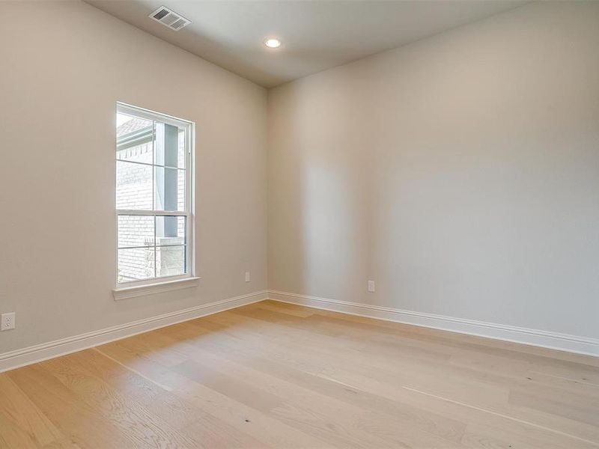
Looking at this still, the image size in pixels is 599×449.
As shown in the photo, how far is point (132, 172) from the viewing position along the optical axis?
308 cm

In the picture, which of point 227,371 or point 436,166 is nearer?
point 227,371

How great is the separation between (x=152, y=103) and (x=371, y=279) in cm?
280

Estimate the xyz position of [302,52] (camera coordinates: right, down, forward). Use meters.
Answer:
(0.04, -1.80, 3.49)

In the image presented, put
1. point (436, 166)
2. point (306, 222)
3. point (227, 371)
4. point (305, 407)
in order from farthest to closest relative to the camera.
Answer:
point (306, 222)
point (436, 166)
point (227, 371)
point (305, 407)

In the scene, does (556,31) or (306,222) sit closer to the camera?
(556,31)

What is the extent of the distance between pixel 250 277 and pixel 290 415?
8.45 feet

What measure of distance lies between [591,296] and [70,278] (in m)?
3.98

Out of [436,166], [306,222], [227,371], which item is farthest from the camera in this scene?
[306,222]

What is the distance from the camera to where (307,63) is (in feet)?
12.3

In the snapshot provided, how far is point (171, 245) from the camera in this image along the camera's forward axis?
3.40 m

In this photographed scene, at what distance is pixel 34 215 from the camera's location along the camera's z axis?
242 centimetres

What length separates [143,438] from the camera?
1.55 m

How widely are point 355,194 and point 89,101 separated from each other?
260 centimetres

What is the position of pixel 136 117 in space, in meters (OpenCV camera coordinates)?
(-1.53, -1.00, 3.14)

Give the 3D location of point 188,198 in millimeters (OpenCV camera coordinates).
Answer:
(-1172, -272, 3529)

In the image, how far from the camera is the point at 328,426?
5.33ft

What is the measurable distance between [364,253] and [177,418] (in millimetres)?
2425

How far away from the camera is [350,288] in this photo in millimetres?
3715

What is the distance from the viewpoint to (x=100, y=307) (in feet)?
9.17

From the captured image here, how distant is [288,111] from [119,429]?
144 inches

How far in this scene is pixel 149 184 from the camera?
3214mm

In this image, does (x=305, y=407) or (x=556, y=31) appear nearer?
(x=305, y=407)
